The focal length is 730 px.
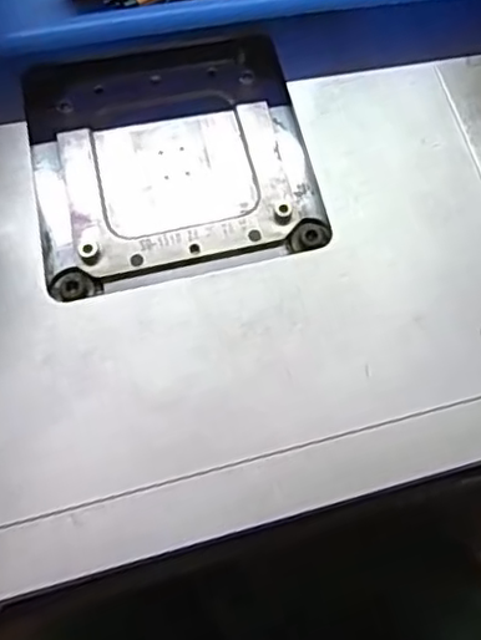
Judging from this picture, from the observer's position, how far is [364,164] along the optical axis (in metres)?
0.27

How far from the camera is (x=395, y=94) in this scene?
27.4 cm

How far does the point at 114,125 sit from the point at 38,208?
1.70 inches

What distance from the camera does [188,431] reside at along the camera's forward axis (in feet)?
0.77

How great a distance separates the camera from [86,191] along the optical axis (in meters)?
0.27

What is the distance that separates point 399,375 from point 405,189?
69mm

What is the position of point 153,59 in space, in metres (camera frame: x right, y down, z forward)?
(-0.035, -0.104, 0.285)

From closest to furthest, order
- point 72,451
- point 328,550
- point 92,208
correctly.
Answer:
point 72,451, point 92,208, point 328,550

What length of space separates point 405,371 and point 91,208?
0.402ft

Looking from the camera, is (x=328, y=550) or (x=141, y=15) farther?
(x=328, y=550)

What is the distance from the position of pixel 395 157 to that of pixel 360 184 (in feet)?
0.06

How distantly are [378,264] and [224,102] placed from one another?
0.09 meters

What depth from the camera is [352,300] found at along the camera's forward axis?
24.7 centimetres

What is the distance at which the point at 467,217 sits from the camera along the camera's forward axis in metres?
0.26

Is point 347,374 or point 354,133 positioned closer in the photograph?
point 347,374

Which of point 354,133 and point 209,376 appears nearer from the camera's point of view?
point 209,376

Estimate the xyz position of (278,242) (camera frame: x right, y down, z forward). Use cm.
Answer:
(1.4, -2.8, 26.2)

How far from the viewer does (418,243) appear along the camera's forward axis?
0.831 feet

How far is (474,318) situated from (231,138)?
111mm

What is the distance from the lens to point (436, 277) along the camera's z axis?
0.820 ft

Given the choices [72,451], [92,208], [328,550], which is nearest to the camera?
[72,451]

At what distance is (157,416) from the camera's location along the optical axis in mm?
235

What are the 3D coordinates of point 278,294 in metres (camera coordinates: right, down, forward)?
(0.013, -0.009, 0.246)
